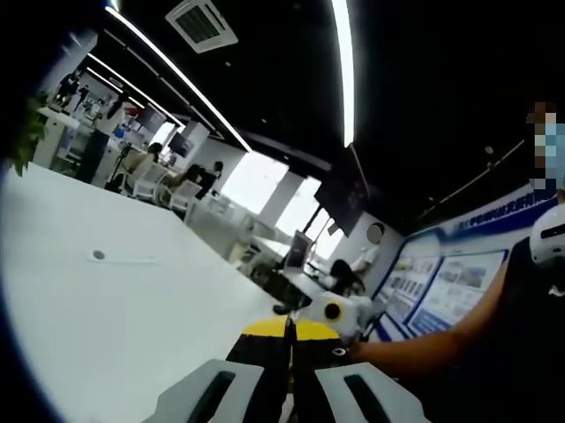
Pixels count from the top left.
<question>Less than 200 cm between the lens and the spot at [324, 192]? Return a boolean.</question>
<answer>True</answer>
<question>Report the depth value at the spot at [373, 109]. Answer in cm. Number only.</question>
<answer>194.8</answer>
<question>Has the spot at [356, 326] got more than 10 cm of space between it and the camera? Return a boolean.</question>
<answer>True</answer>
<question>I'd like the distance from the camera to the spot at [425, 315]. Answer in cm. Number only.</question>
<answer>130.6</answer>
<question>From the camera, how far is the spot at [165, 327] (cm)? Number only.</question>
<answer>29.8</answer>
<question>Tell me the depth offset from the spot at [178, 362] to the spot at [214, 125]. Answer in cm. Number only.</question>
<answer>479.7</answer>
